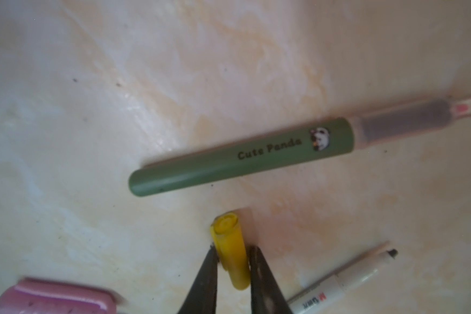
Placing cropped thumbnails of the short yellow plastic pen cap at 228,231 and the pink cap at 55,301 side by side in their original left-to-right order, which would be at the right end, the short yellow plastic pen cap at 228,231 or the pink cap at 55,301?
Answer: The short yellow plastic pen cap
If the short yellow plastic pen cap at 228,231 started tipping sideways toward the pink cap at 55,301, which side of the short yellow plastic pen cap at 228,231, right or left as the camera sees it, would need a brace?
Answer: Left
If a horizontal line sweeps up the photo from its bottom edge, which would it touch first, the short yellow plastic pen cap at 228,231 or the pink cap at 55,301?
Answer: The pink cap
